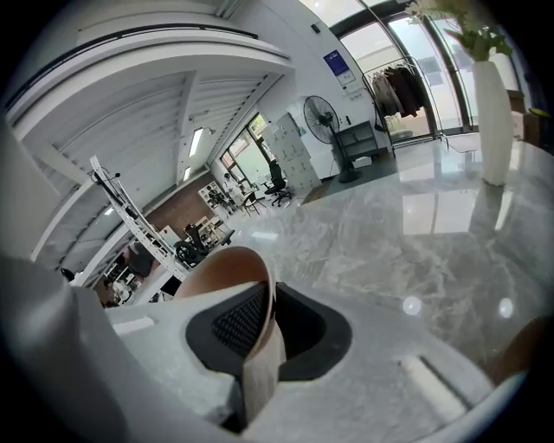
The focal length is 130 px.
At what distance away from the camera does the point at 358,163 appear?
2.115 m

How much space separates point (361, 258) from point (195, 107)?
3.213m

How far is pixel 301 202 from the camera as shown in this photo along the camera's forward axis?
9.629 ft

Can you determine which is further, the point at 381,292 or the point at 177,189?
the point at 177,189

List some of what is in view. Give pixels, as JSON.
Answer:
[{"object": "tall vase", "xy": [493, 112]}]

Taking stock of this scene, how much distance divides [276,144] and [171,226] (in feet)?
16.463

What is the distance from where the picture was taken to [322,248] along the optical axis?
23.8cm

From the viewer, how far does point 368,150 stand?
2004mm

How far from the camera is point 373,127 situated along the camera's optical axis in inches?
70.14

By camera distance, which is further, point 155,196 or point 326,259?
point 155,196

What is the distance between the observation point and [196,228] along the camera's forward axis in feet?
9.070

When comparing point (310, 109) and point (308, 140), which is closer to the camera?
point (310, 109)

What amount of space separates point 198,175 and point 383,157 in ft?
20.320

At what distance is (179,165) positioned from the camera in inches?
137.09

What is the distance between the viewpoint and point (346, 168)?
80.33 inches

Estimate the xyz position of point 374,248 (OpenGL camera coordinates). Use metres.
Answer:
(0.156, -0.047, -0.173)

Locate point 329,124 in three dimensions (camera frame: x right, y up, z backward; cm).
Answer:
(84.4, 144.3, -165.7)

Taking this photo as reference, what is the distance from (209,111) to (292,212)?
3.374 meters
